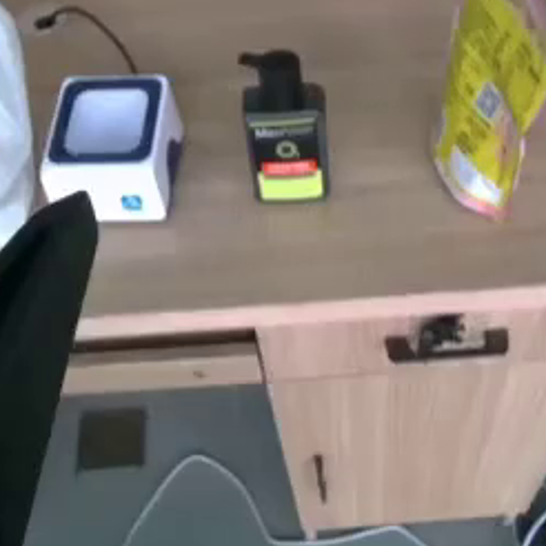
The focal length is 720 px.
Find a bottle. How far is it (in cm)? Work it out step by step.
Location: (285, 105)
Edges: (246, 127), (323, 123)
Span in pixels = √((323 - 246)² + (127 - 123)²) = 77 px
Actual span ≈ 5.6 cm
Distance from the camera = focal length · actual span / span in pixels = 720 · 5.6 / 77 = 52.4 cm
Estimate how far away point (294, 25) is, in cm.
73.3
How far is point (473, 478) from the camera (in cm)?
90.3
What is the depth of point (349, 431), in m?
0.755
